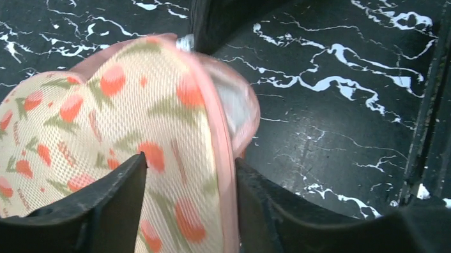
Q: Give me the range from the camera to the laundry bag at [117, 120]. A rough figure will do. Tell me briefly.
A: About 0.17 m from the camera.
Q: Lateral offset direction of the laundry bag at [117, 120] relative to the TCP: left or right? Tell me briefly.
A: Going by the photo, left.
